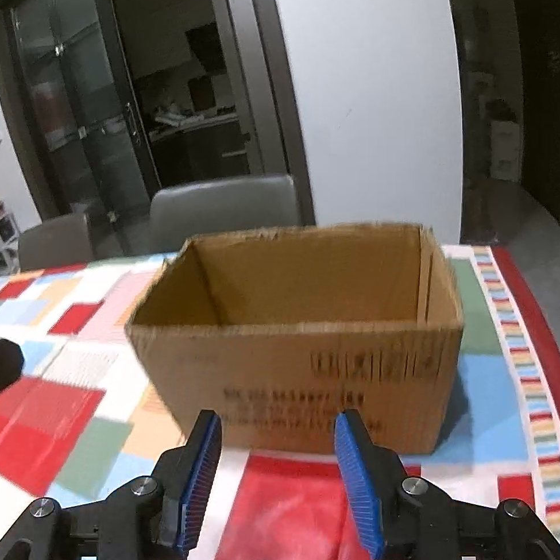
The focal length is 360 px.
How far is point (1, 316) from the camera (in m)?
0.68
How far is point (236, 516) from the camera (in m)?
0.27
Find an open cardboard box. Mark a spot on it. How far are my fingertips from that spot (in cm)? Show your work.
Where the fingertips would meet: at (281, 420), depth ~ 12.9 cm
Open cardboard box: at (301, 363), depth ~ 22.3 cm
Ahead = object depth - fingertip depth = 22.3 - 12.9 = 9.4 cm
Right of the fingertips ~ 1.4 cm
Down from the fingertips ~ -1.1 cm
Straight-line distance = sqrt(ahead**2 + right**2 + down**2) = sqrt(9.4**2 + 1.4**2 + (-1.1)**2) = 9.6 cm
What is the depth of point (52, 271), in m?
0.82
